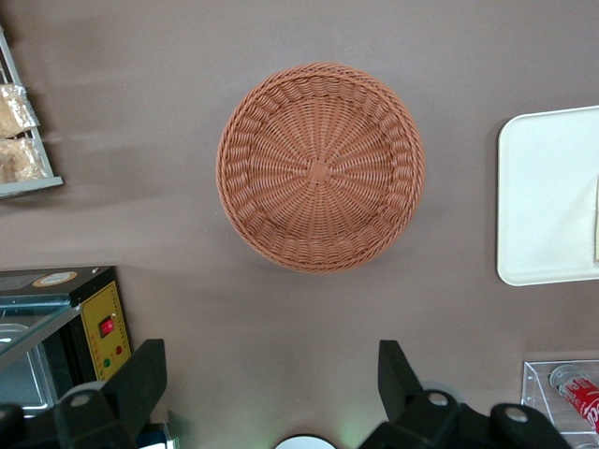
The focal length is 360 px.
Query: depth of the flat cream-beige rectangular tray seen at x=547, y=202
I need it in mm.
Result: Roughly 553 millimeters.
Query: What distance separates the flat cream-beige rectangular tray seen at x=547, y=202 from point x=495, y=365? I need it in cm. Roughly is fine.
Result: approx 29 centimeters
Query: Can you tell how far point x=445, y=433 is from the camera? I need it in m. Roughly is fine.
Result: 0.09 meters, roughly.
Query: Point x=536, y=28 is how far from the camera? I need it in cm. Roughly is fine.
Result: Estimated at 50 centimeters.
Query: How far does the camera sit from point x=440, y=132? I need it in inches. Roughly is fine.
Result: Point x=440, y=132 sits about 21 inches away.
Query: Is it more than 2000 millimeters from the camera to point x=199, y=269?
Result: no
